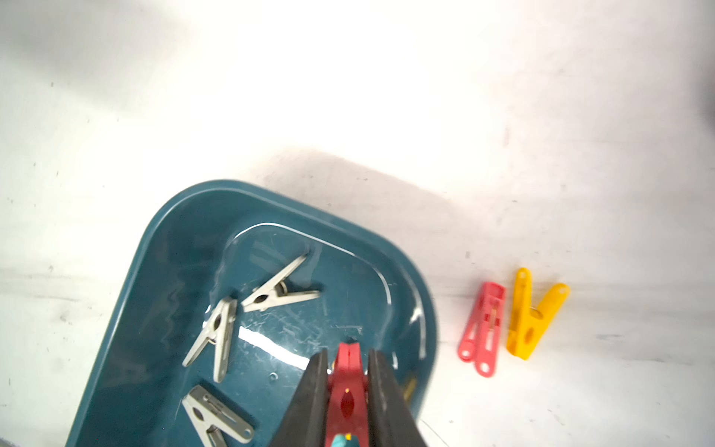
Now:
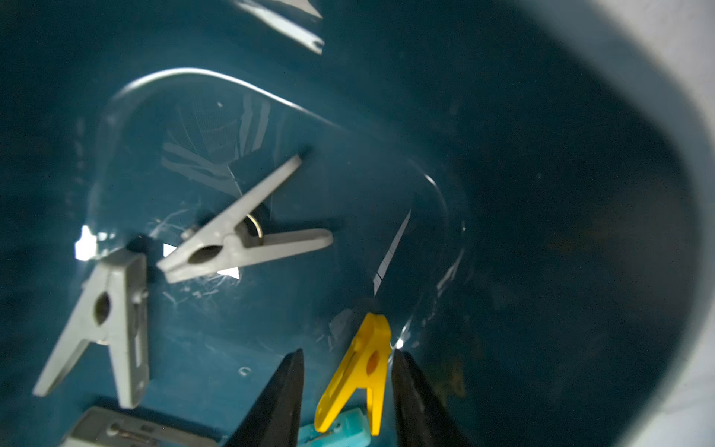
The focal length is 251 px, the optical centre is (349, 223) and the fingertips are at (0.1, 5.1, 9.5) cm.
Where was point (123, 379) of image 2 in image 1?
[217, 364]
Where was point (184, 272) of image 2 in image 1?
[251, 307]
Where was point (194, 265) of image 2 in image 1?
[256, 303]
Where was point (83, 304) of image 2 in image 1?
[210, 320]
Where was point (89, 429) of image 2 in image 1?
[196, 394]
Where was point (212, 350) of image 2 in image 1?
[258, 358]
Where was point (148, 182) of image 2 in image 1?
[243, 268]
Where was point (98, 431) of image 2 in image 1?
[199, 396]
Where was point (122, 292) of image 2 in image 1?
[226, 315]
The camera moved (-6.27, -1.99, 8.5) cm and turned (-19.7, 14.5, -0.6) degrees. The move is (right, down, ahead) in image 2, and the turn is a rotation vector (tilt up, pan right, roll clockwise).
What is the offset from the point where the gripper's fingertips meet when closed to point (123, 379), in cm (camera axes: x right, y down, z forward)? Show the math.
In image 1: (217, 364)
Lens distortion: small
Without the rotation = (217, 364) rotated by (19.7, -14.5, 0.6) degrees = (146, 278)
Disparity in y = 278 - 379 = -101 px
Pixels from centre = 278 - 223 = 55 px
Depth = (focal length * move down - pixels from centre * move ahead) / disparity = (251 * (-1.99) - 55 * 8.5) / (-101) = (-499.49 - 467.5) / (-101) = -966.99 / (-101) = 9.6 cm
Right of the camera ≈ -8.7 cm
Down from the camera ≈ 5.6 cm
Offset = (right, down, depth) - fingertips = (-8.7, 5.6, 9.6) - (0.1, 5.1, 9.5) = (-8.8, 0.5, 0.1) cm
Between the fingers? no
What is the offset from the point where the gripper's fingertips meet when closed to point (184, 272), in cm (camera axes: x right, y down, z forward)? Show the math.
In image 1: (251, 307)
Lens distortion: small, but non-square pixels can throw off triangulation
Estimated depth ≈ 8.3 cm
Right of the camera = (x - centre x) * depth / focal length = (184 - 349) * 8.3 / 251 = -5.5 cm
Down from the camera = (y - centre y) * depth / focal length = (272 - 223) * 8.3 / 251 = 1.6 cm
Offset = (right, down, depth) - fingertips = (-5.5, 1.6, 8.3) - (0.1, 5.1, 9.5) = (-5.6, -3.5, -1.2) cm
Between the fingers? no
